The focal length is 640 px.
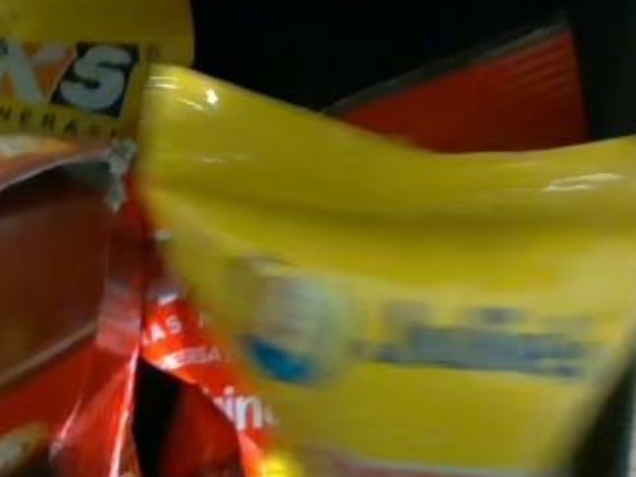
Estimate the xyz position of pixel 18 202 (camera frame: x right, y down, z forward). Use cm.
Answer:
(-3.8, -0.5, 7.7)

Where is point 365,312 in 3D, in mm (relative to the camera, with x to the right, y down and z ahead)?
(5, 9, 74)

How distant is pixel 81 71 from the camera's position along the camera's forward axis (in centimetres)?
13.4

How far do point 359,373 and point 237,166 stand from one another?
0.099 ft

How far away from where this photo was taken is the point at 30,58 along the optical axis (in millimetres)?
134

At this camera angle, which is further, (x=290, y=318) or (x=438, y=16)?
(x=438, y=16)

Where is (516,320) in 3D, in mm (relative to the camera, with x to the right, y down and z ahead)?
(22, 9, 72)

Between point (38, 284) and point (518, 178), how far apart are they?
0.205ft

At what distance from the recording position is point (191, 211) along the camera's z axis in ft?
0.27

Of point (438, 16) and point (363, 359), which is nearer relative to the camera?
point (363, 359)

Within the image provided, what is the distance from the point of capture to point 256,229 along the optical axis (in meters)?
0.08

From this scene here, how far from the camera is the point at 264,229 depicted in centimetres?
7.9

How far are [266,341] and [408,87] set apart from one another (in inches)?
1.66

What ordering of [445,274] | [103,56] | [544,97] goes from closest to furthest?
1. [445,274]
2. [544,97]
3. [103,56]

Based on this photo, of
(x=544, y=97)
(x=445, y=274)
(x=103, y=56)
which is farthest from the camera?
(x=103, y=56)

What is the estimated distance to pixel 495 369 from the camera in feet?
0.24

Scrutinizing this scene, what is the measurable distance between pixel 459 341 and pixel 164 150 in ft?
0.15

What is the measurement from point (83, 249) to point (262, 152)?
3.1cm

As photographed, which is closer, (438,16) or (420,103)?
(420,103)

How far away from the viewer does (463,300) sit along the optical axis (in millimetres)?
72

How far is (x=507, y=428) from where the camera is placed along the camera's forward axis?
7.3 cm

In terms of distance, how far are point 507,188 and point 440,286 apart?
0.049 ft

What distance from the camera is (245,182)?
82 mm
